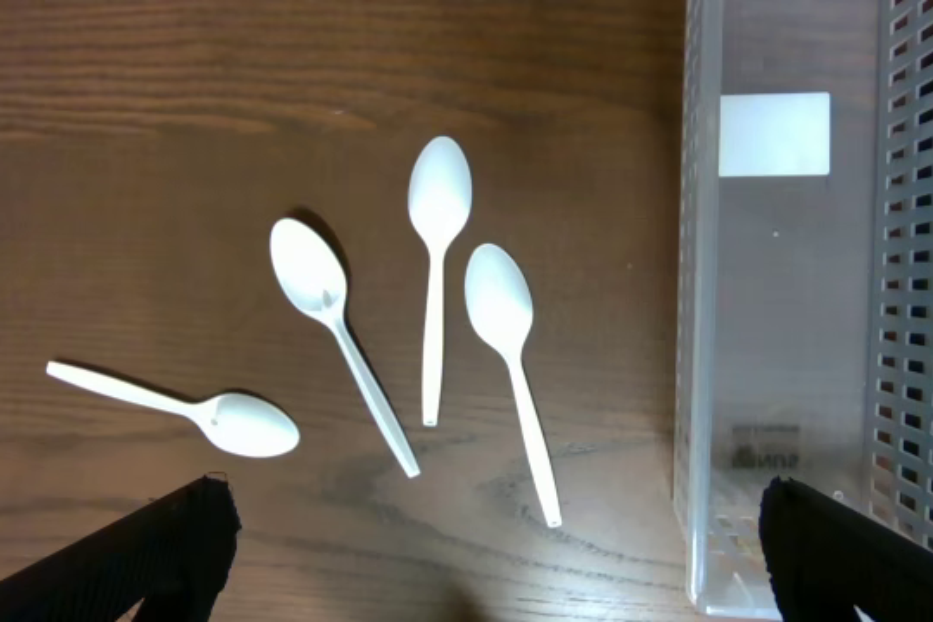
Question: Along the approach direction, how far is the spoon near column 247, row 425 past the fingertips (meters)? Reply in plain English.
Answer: Projected onto the approach axis, the distance from the fingertips to the spoon near column 247, row 425 comes to 0.204m.

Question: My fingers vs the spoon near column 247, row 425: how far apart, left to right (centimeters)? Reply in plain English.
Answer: Compared with the fingertips, the spoon near column 247, row 425 sits off to the side by 14.8cm left.

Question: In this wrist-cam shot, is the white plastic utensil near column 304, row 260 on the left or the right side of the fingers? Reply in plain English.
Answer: With the gripper as reference, the white plastic utensil near column 304, row 260 sits to the left.

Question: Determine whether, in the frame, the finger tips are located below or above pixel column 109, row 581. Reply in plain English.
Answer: In the frame, the finger tips are above pixel column 109, row 581.

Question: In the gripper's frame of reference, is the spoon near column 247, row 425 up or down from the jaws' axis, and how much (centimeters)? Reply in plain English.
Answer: The up/down move of the end effector in its own frame that lines it up with the spoon near column 247, row 425 is 14.0cm down.

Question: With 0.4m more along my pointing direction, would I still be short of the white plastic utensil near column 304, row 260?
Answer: no

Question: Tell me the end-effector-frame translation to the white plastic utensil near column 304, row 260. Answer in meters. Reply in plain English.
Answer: The hand-frame displacement from the fingertips to the white plastic utensil near column 304, row 260 is 0.108m left, 0.044m down and 0.234m forward.

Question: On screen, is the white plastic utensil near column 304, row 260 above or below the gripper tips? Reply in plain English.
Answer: In the camera image, the white plastic utensil near column 304, row 260 is above the gripper tips.

